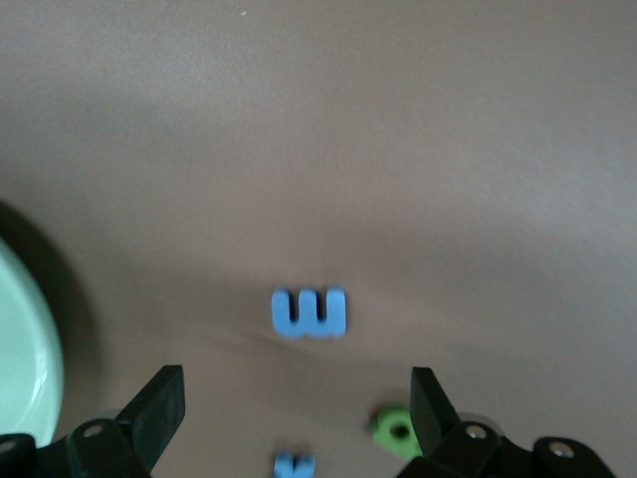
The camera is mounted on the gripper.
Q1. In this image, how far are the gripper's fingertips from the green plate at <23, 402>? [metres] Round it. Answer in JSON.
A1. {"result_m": 0.16}

